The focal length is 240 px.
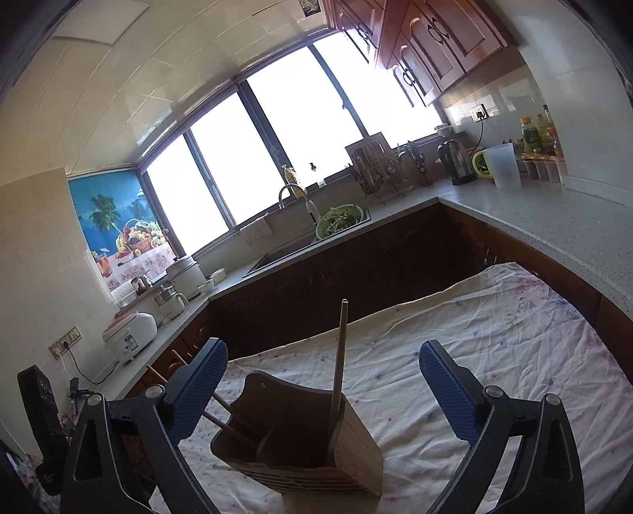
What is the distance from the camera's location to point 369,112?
59.45 inches

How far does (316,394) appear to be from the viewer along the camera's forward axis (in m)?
0.197

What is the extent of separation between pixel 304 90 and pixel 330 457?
2.064 m

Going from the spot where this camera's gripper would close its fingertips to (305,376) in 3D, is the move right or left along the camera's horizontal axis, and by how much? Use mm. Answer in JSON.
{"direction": "left", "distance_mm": 32}

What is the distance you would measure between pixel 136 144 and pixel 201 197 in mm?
908

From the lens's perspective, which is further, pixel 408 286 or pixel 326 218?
pixel 326 218

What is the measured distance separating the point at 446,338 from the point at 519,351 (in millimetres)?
134

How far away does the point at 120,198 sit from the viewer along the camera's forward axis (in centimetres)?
155.1

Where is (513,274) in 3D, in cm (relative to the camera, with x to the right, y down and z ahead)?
(37.3, 0.7, 36.5)

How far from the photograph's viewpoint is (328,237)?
1272 mm

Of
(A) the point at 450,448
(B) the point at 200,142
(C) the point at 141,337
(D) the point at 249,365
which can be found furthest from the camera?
(B) the point at 200,142

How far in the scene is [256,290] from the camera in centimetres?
133.1

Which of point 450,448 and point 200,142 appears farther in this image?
point 200,142

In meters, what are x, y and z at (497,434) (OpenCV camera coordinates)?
(0.050, 0.046, 0.043)

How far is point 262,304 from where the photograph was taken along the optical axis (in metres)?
1.360

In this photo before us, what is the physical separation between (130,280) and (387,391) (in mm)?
1965

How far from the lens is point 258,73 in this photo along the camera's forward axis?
147.1 cm

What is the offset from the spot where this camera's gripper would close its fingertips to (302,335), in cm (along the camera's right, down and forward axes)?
(-11.4, 34.4, 127.7)

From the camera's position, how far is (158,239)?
1928 millimetres

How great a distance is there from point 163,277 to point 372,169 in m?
1.895

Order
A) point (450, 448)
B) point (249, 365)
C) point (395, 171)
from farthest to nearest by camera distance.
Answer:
point (395, 171) > point (249, 365) > point (450, 448)

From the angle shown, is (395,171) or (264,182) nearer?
(395,171)

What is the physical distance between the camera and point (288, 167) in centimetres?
171.1

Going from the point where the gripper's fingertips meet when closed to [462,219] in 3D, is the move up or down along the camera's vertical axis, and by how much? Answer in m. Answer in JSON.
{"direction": "up", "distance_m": 0.236}

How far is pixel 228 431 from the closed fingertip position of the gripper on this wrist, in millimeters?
192

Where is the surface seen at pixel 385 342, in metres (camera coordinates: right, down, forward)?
(0.118, 0.131, 0.426)

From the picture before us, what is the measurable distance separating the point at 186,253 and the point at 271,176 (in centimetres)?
116.1
